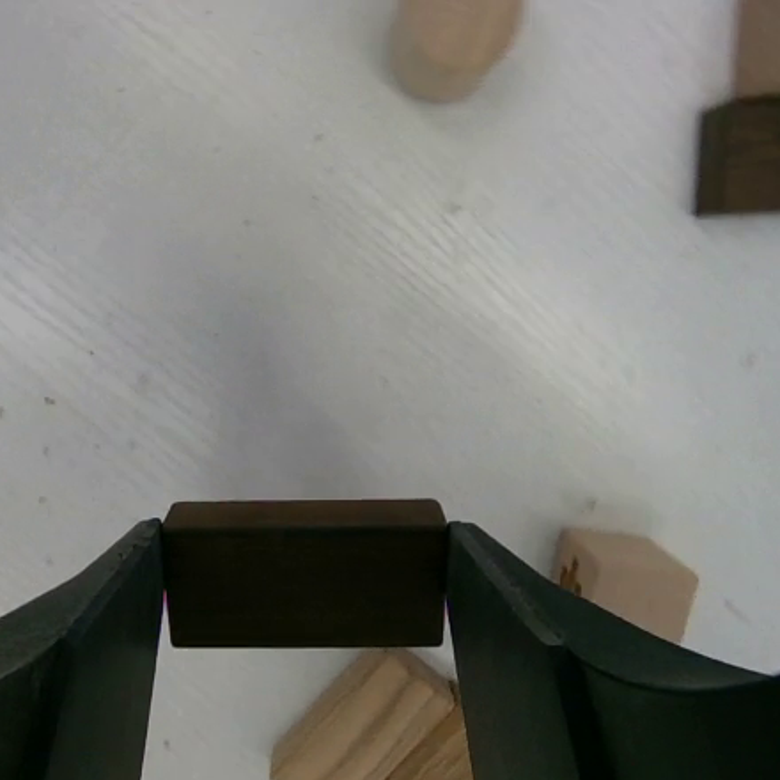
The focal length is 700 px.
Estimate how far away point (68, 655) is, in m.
0.081
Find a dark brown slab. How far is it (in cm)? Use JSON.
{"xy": [775, 155], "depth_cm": 18.3}
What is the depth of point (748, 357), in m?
0.208
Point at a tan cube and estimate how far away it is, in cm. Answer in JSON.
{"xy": [610, 568], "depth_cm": 19.2}
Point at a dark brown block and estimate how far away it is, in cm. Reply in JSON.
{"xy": [259, 575], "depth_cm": 14.2}
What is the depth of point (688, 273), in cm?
20.2
